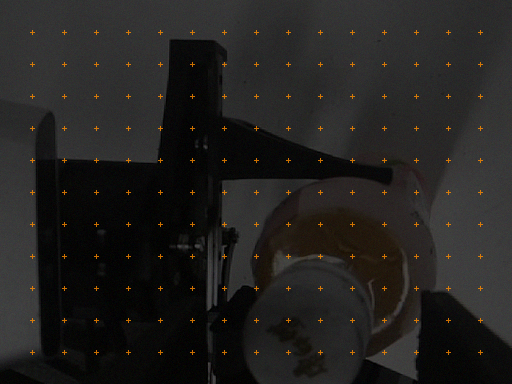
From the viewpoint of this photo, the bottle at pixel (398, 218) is 16 centimeters away.
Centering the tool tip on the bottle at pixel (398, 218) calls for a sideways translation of 3 centimeters right.
